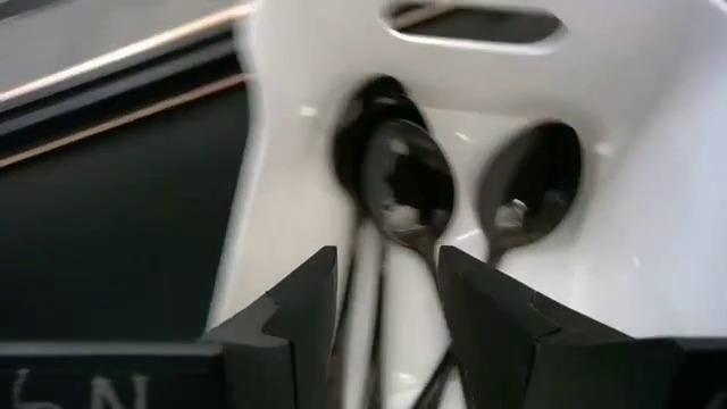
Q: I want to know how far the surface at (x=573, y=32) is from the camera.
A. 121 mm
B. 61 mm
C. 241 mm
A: A
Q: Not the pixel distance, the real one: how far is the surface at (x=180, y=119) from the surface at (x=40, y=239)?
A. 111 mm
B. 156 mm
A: A
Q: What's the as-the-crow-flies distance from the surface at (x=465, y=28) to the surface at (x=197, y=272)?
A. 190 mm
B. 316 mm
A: A
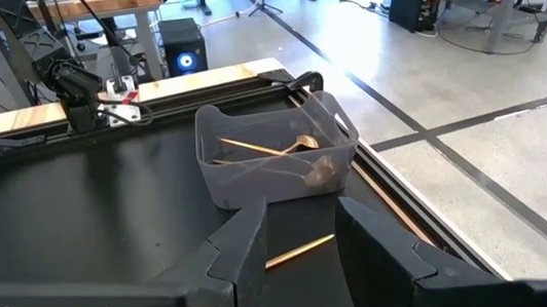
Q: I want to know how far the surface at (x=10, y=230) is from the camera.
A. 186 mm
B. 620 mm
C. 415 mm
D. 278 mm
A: C
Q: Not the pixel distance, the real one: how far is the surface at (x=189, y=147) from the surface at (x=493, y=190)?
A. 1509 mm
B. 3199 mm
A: A
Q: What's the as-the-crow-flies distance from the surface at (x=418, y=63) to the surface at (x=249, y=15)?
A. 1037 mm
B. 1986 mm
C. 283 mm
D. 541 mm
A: B
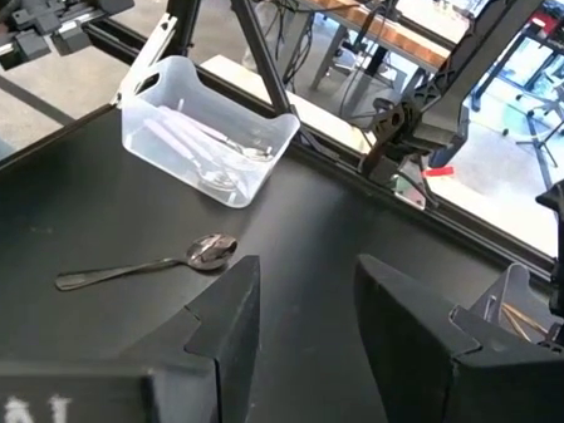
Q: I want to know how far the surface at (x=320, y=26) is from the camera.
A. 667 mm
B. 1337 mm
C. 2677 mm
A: C
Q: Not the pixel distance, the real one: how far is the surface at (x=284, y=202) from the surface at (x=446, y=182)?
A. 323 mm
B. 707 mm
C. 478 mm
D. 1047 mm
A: A
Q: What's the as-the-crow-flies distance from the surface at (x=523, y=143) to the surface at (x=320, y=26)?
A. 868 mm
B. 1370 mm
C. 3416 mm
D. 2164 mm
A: D
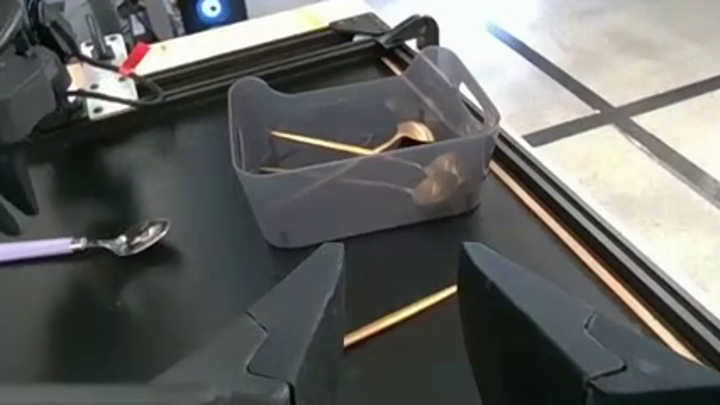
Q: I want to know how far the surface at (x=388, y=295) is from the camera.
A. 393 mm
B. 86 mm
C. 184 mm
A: A
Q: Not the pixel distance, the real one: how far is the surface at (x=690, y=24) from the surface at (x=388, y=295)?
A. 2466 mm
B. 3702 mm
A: A
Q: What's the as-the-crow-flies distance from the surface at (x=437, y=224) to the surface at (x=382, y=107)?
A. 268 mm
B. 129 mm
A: B
